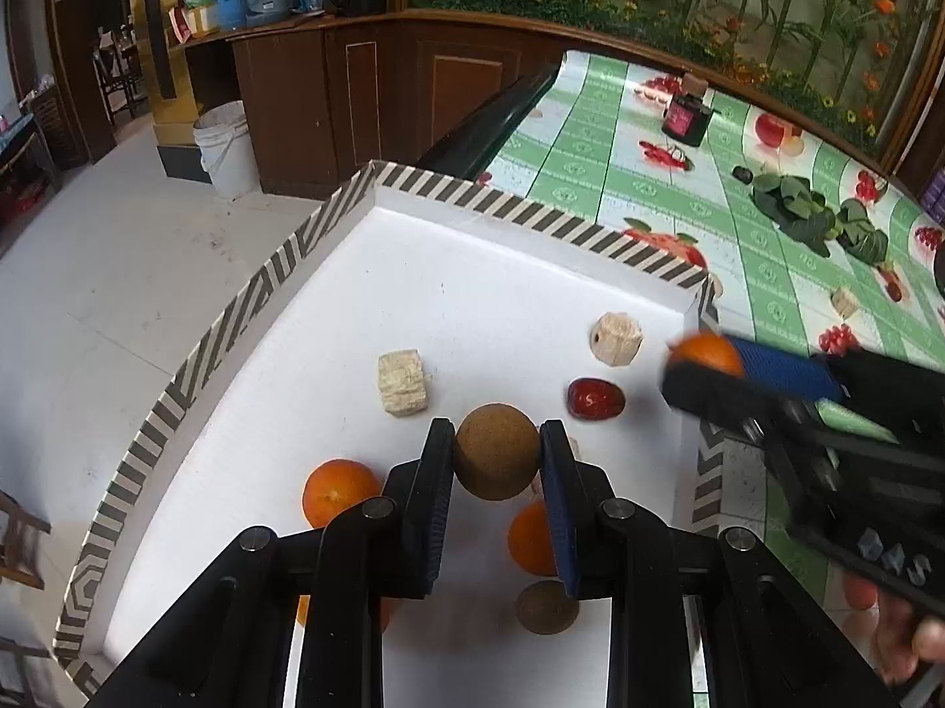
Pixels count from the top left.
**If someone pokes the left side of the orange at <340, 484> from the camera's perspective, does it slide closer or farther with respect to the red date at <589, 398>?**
closer

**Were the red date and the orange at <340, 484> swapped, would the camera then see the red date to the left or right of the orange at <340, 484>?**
left

